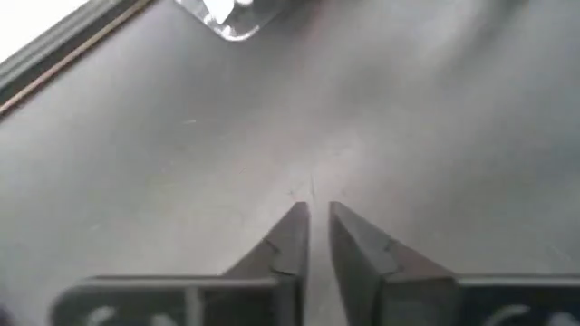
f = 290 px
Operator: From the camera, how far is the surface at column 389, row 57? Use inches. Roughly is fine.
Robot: It's roughly 14 inches from the lens.
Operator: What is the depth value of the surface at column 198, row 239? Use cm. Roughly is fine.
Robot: 29 centimetres, roughly.
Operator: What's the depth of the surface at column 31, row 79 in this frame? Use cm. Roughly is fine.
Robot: Depth: 34 centimetres.
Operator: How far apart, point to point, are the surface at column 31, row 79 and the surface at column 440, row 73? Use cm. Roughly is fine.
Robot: Around 49 centimetres, point to point.
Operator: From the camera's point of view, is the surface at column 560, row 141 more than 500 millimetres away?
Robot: no
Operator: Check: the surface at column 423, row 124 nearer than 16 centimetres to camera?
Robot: no
